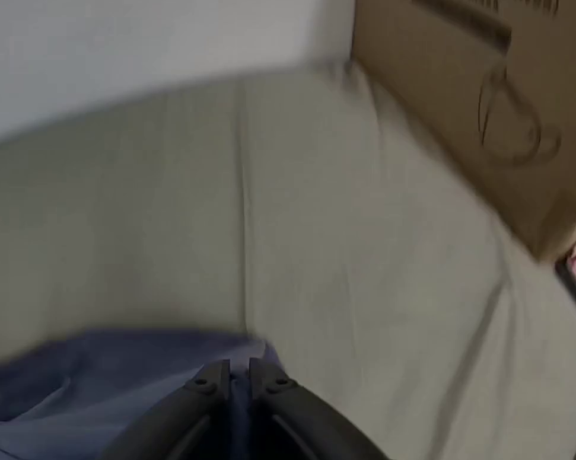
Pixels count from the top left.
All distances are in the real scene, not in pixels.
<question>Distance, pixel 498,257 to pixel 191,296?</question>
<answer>34.2 cm</answer>
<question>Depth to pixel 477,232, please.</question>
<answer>36.9 cm</answer>
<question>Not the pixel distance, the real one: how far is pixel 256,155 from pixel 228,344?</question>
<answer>25.3 cm</answer>
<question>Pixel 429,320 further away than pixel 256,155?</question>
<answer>no</answer>
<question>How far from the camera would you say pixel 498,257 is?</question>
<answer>34.9 cm</answer>
